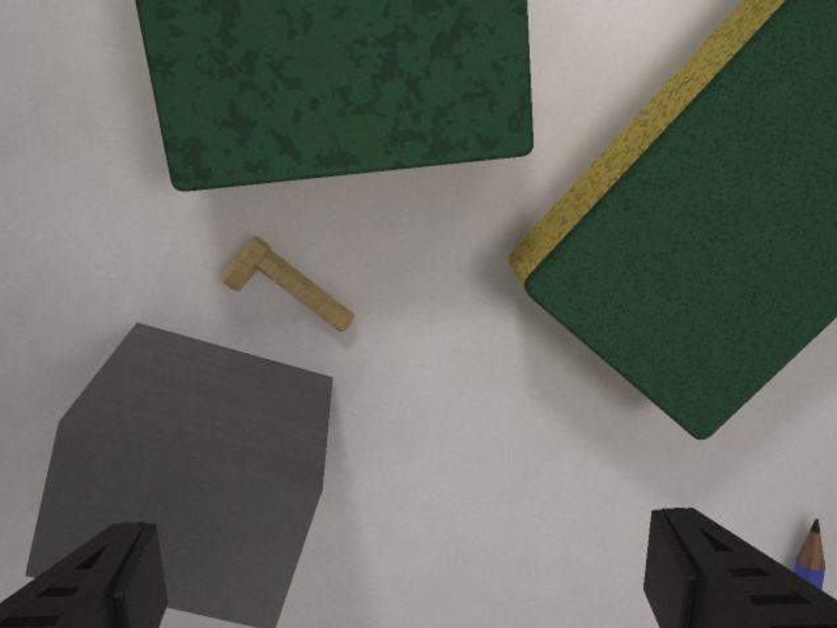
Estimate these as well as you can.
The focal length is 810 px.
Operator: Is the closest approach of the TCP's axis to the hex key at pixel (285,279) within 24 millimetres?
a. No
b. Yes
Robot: a. No
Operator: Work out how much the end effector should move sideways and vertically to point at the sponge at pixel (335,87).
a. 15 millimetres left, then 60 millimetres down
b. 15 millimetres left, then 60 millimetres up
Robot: b. 15 millimetres left, then 60 millimetres up
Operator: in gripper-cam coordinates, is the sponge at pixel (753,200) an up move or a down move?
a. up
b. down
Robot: a. up
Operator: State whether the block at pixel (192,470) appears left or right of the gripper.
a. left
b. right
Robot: a. left
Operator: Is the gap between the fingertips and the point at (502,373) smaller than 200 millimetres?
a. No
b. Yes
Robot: b. Yes
